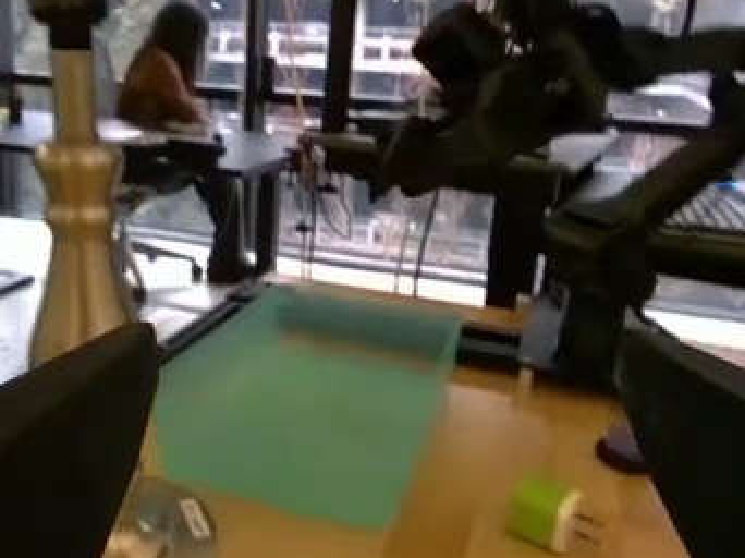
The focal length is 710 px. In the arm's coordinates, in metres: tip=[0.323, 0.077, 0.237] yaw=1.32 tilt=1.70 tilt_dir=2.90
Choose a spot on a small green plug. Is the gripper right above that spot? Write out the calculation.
Small green plug: pixel (552, 515)
Where the gripper would land: below the image
Error right in the image ≈ 0.152 m
Error up in the image ≈ 0.289 m
Image right, in the arm's axes = (cos(yaw), sin(yaw)) = (cos(1.32), sin(1.32)) = (0.248, 0.969)
Image up, in the arm's axes = (-sin(yaw), cos(yaw)) = (-0.969, 0.248)
Move = error right × image right + error up × image up = 0.152 × (0.248, 0.969) + 0.289 × (-0.969, 0.248) = (-0.242, 0.219) m
Goal = tip + move = (0.323, 0.077) + (-0.242, 0.219) = (0.081, 0.296) m
Length of the move = √((-0.242)² + 0.219²) = 0.326 m
Lined up (within 0.02 m)? 0.326 ≥ 0.02, so no
